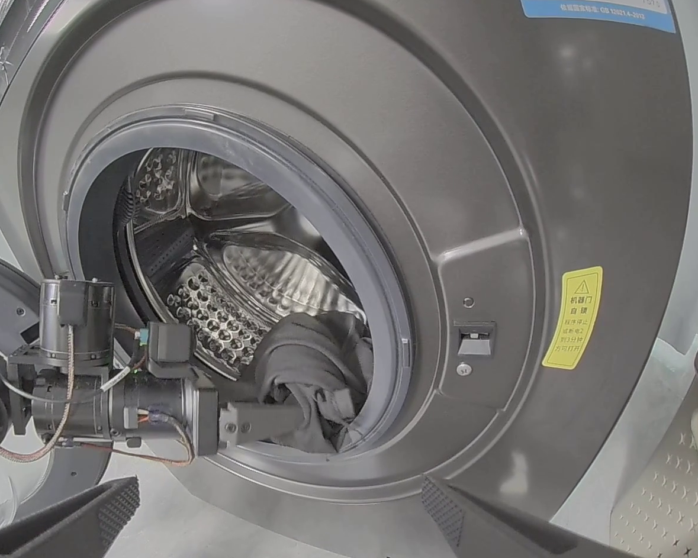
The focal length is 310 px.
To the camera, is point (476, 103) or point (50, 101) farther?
point (50, 101)

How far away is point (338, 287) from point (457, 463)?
0.35 meters

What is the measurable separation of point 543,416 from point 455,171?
0.486 feet

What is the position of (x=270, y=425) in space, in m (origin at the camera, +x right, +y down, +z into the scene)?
(-0.055, 0.107, 0.203)

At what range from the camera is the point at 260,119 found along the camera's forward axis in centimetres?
13.6

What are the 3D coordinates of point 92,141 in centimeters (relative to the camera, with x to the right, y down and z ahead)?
(-16.4, -10.2, 15.5)

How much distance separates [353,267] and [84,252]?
9.96 inches

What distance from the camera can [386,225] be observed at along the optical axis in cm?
14.8

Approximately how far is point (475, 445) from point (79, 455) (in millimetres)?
456

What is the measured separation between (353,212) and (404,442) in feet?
0.57

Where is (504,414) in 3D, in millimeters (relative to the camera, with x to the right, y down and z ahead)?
(99, 79, 174)

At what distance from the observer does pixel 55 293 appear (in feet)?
0.44

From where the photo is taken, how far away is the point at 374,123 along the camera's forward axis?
126 millimetres

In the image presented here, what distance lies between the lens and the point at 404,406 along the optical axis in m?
0.20

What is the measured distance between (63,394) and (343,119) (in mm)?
227

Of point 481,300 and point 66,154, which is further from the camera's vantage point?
point 66,154

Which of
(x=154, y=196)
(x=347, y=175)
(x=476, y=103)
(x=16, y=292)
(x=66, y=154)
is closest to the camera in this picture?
(x=476, y=103)

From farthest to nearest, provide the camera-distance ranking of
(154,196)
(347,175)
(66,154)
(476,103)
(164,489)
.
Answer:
(164,489) → (154,196) → (66,154) → (347,175) → (476,103)

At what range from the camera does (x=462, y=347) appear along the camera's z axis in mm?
165

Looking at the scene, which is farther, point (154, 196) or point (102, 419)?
point (154, 196)

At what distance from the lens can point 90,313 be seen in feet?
0.48

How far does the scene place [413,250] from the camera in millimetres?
151

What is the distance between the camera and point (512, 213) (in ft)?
0.41
